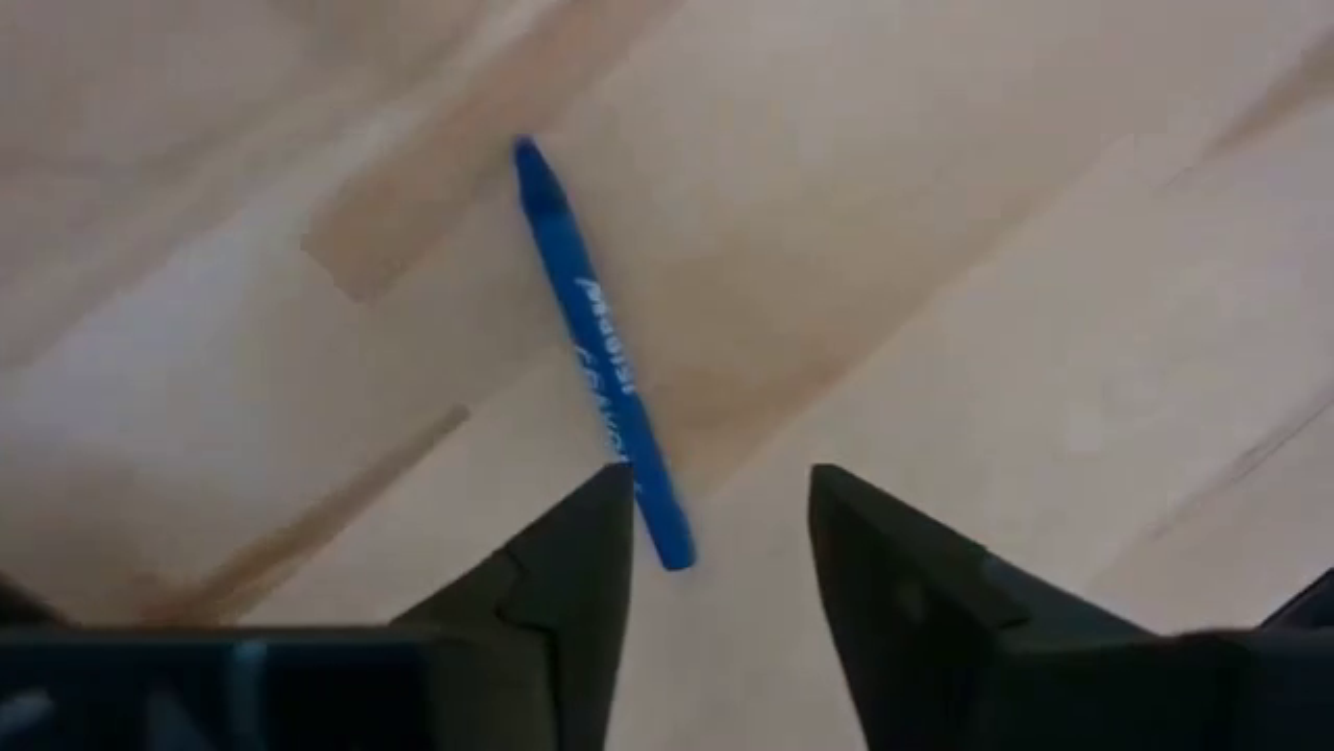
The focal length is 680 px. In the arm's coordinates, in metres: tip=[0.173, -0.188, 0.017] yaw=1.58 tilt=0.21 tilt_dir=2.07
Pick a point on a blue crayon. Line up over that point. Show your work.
Blue crayon: pixel (605, 359)
Where the gripper would land: (687, 428)
Offset right in the picture ≈ -0.017 m
Offset up in the picture ≈ 0.017 m
Picture right, in the arm's axes = (cos(yaw), sin(yaw)) = (cos(1.58), sin(1.58)) = (-0.009, 1.000)
Picture up, in the arm's axes = (-sin(yaw), cos(yaw)) = (-1.000, -0.009)
Move = offset right × picture right + offset up × picture up = -0.017 × (-0.009, 1.000) + 0.017 × (-1.000, -0.009) = (-0.017, -0.017) m
Goal = tip + move = (0.173, -0.188) + (-0.017, -0.017) = (0.156, -0.205) m
Length of the move = √((-0.017)² + (-0.017)²) = 0.024 m
Lined up before moving (within 0.02 m)? 0.024 ≥ 0.02, so no
